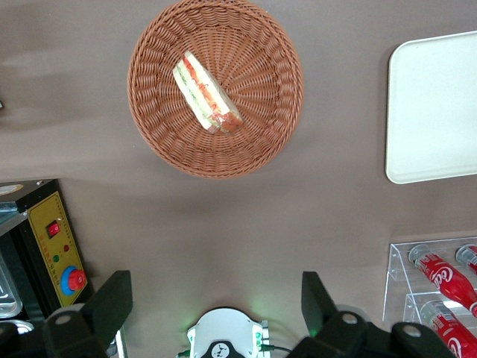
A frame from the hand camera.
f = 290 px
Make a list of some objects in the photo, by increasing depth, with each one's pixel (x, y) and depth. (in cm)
- wrapped sandwich: [210, 105], 42.6 cm
- brown wicker basket: [252, 57], 49.8 cm
- black and yellow machine: [42, 272], 53.0 cm
- red Coca-Cola bottle: [452, 284], 53.3 cm
- white tray: [431, 133], 55.8 cm
- red Coca-Cola bottle: [434, 314], 57.3 cm
- clear plastic bin: [408, 289], 69.0 cm

